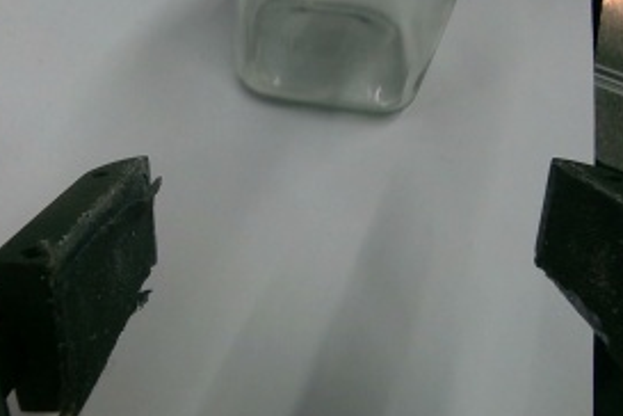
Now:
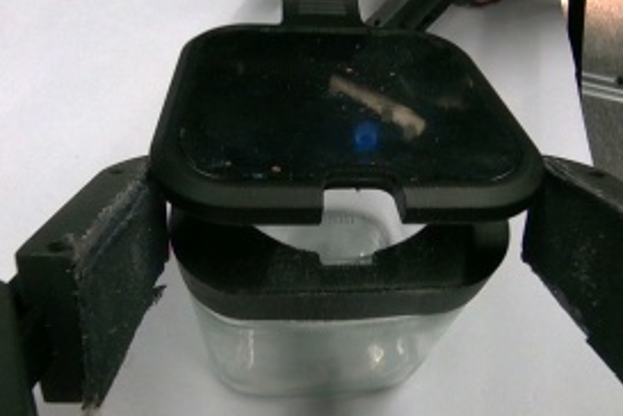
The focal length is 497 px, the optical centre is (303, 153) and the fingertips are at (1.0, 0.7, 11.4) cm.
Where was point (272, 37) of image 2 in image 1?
out of view
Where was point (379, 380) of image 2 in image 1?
[380, 105]
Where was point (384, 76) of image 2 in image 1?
out of view
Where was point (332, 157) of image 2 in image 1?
out of view
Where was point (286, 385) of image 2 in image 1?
[296, 89]
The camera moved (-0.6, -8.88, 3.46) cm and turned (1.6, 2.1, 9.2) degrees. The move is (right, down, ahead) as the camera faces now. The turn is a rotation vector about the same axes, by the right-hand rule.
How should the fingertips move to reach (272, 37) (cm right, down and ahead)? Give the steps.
Match in image 1: out of view, so can't triangulate
Depth ~ 12.0 cm
Right of the camera = (x - centre x) * depth / focal length = (272 - 303) * 12.0 / 497 = -0.7 cm
Down from the camera = (y - centre y) * depth / focal length = (37 - 153) * 12.0 / 497 = -2.8 cm
From the fingertips = (right, down, depth) - fingertips = (-0.7, -2.8, 12.0) - (1.0, 0.7, 11.4) = (-1.7, -3.5, 0.6) cm
If I closed now, would that point be between the fingertips? no
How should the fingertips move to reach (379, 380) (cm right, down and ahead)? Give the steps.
Match in image 1: (380, 105)
Lens distortion: small
Without the rotation = (380, 105) rotated by (-1.6, -2.1, -9.2) degrees = (354, 109)
Shift in y = 109 - 380 = -271 px
Pixels from centre = 109 - 153 = -44 px
Depth = (focal length * move down - pixels from centre * move ahead) / shift = (497 * (-8.88) - (-44) * 3.46) / (-271) = (-4413.36 - (-152.24)) / (-271) = -4261.12 / (-271) = 15.7 cm
Right of the camera = (x - centre x) * depth / focal length = (379 - 303) * 15.7 / 497 = 2.4 cm
Down from the camera = (y - centre y) * depth / focal length = (380 - 153) * 15.7 / 497 = 7.2 cm
From the fingertips = (right, down, depth) - fingertips = (2.4, 7.2, 15.7) - (1.0, 0.7, 11.4) = (1.4, 6.5, 4.3) cm
If I closed now, would that point be between the fingertips? no
